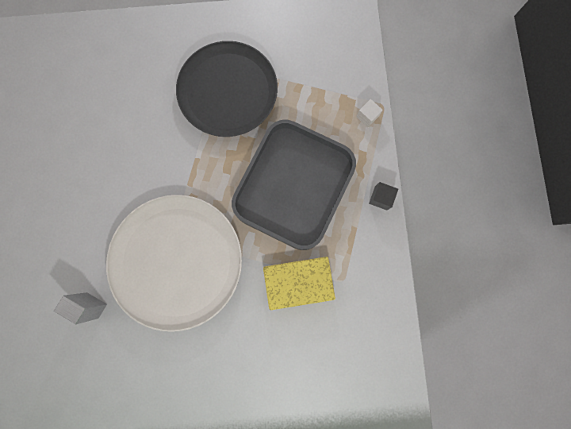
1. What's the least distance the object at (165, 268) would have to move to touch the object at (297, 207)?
0.015 metres
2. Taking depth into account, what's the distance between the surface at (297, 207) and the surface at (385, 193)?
0.156 metres
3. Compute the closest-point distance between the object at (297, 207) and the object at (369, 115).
0.065 metres
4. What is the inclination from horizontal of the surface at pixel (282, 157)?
0 deg
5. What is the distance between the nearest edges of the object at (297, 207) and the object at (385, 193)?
0.047 metres
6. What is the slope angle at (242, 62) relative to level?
0 deg
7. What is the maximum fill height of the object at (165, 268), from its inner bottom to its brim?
0.016 metres
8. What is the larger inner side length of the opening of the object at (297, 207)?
0.189 metres
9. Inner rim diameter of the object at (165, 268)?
0.229 metres
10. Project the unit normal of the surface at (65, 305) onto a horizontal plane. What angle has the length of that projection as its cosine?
90 deg
